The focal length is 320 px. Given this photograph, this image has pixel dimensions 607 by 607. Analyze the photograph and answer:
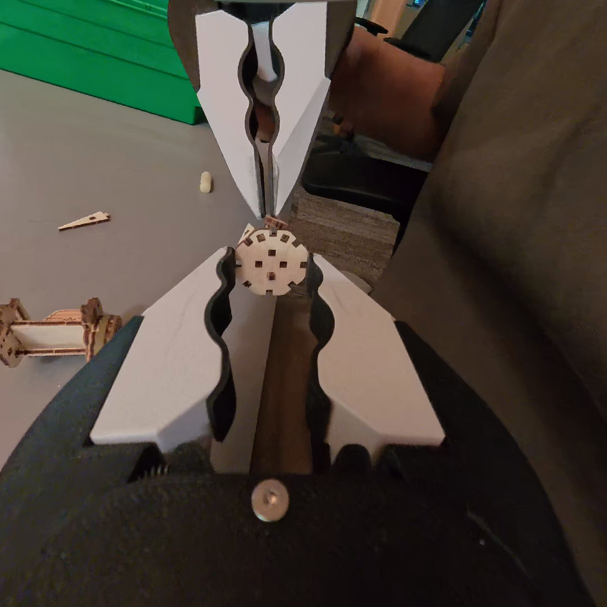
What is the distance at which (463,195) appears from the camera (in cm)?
20.5

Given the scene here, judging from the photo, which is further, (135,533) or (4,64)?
(4,64)

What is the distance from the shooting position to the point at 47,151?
25.7cm

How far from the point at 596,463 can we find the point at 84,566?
16.9cm

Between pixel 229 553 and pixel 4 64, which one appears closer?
pixel 229 553

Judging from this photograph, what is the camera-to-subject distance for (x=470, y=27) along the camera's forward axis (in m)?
2.560

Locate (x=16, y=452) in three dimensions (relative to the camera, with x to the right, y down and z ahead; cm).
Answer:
(-5.4, 2.8, 5.7)

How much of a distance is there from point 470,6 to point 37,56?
1951 millimetres

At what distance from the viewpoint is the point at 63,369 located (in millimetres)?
152

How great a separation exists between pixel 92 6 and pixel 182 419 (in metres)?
0.429

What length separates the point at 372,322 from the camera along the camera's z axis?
0.095m

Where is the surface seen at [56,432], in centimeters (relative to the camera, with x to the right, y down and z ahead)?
(-4.9, 2.5, 6.1)

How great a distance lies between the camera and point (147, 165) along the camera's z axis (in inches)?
11.40

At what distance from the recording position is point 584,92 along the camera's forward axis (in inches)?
5.85

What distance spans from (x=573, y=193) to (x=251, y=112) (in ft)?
0.470

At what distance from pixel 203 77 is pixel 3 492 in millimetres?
159

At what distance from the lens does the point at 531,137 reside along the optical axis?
169mm

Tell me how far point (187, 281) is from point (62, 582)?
79 mm

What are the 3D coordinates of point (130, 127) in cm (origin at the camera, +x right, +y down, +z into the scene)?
(-19.5, -19.8, 32.7)

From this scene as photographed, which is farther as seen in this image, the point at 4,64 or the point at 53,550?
the point at 4,64

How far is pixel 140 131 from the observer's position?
327 mm
